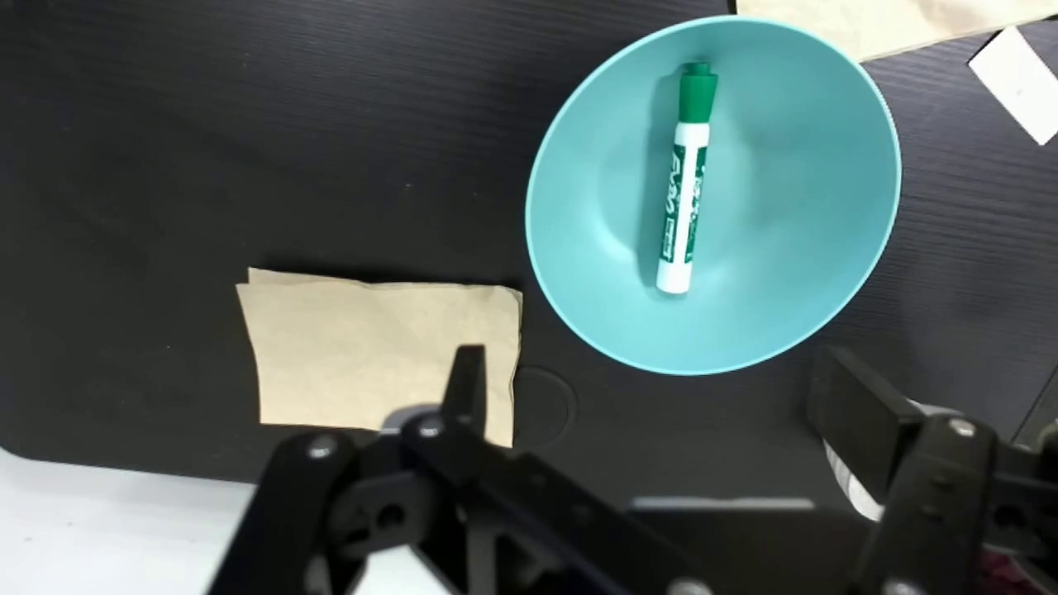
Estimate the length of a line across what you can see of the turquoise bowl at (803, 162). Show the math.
Real size ≈ 16.8 cm
Opposite edges: (601, 351), (822, 41)
Size in the image = √((822 - 601)² + (351 - 41)²) = 381 px
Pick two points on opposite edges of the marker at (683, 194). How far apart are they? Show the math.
Real size ≈ 11.8 cm
Opposite edges: (671, 292), (701, 63)
Size in the image = √((701 - 671)² + (292 - 63)²) = 231 px
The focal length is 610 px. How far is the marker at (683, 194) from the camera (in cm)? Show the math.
Distance = focal length × real size / size in the image = 610 × 11.8 / 231 = 31.2 cm
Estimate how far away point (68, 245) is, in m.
0.34
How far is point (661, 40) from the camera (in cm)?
25.8
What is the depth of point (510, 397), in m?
0.39
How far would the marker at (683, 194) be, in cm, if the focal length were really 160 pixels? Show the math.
Distance = focal length × real size / size in the image = 160 × 11.8 / 231 = 8.2 cm
